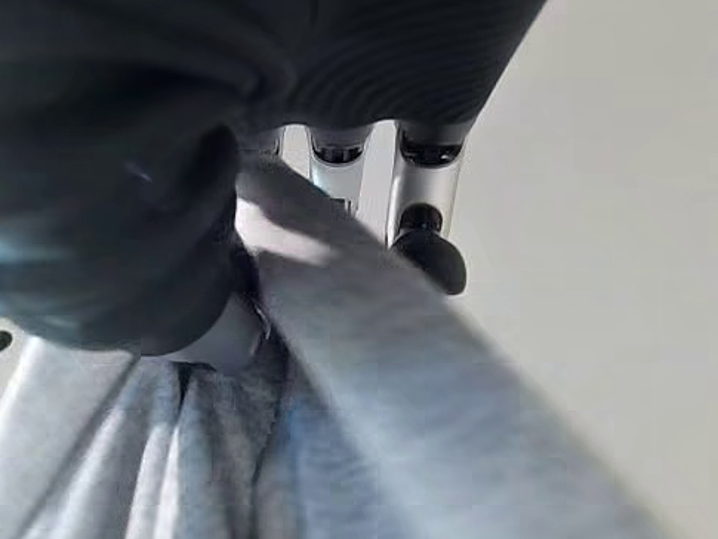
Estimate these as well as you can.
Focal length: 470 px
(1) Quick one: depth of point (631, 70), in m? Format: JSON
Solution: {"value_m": 0.479}
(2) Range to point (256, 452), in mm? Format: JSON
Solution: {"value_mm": 84}
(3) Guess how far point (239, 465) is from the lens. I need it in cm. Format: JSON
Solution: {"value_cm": 8.0}
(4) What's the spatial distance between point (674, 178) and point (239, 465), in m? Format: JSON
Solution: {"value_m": 0.508}
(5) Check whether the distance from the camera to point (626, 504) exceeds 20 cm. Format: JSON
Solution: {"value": false}
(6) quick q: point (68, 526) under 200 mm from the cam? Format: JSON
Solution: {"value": true}
